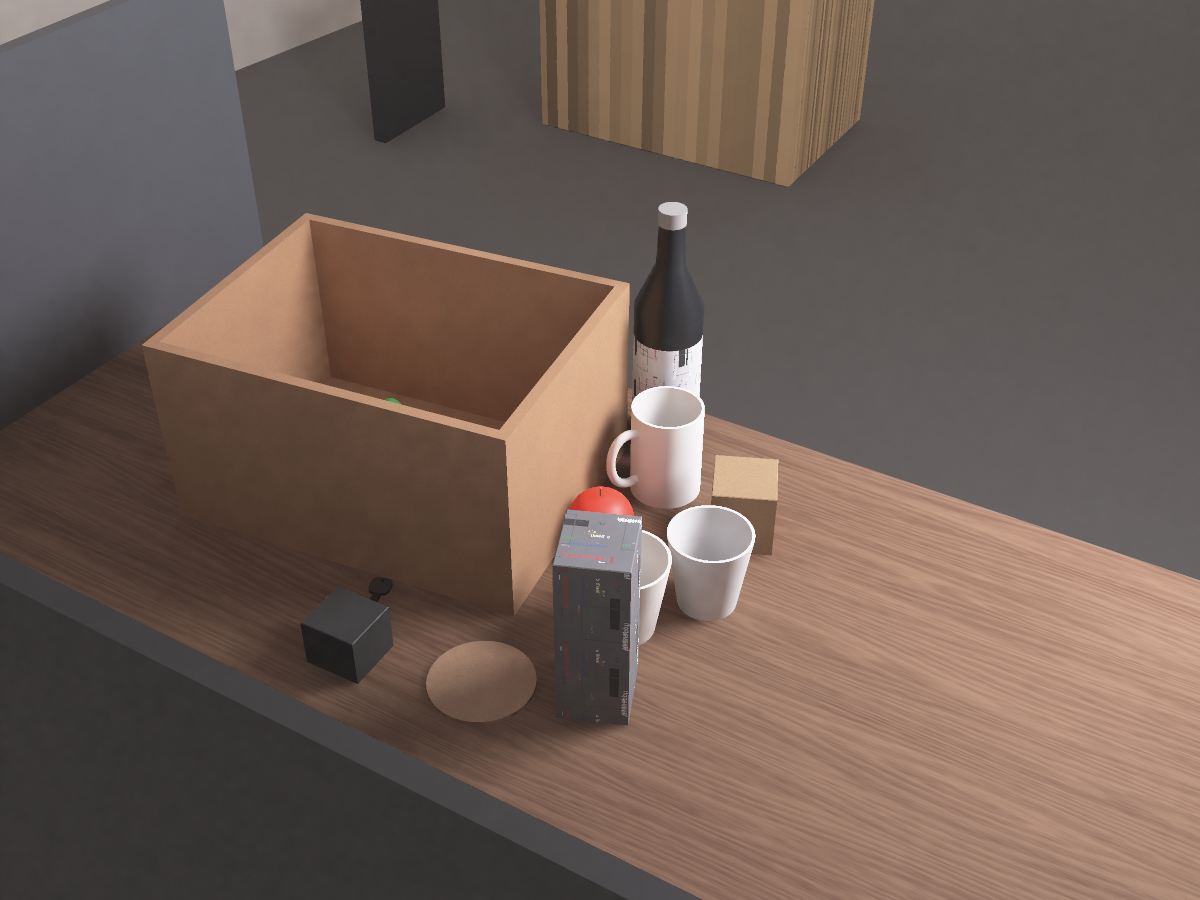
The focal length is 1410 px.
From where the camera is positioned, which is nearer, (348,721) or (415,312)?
(348,721)

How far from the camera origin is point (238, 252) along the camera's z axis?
6.266 feet

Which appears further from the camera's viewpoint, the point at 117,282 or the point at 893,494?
the point at 117,282

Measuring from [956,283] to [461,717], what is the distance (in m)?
2.459

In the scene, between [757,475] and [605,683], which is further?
[757,475]

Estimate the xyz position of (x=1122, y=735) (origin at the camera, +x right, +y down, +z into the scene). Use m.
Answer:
(0.477, 0.260, 1.282)

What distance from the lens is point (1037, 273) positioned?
137.06 inches

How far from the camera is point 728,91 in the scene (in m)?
3.778

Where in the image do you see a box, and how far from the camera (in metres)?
(749, 494), 1.437 metres

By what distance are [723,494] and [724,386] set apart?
1670mm

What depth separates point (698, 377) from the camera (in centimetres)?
156.0

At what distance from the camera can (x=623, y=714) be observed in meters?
1.281

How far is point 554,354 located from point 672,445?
0.603 feet

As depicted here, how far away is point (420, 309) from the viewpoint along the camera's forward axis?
1.610m

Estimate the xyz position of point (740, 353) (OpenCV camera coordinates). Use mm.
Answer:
(319, -219, 3194)

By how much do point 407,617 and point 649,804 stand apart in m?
0.329

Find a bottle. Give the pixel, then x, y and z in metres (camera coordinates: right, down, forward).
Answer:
(668, 313), at (0.072, -0.144, 1.488)

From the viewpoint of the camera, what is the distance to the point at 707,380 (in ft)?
10.199

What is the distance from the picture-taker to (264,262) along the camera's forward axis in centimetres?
153.6
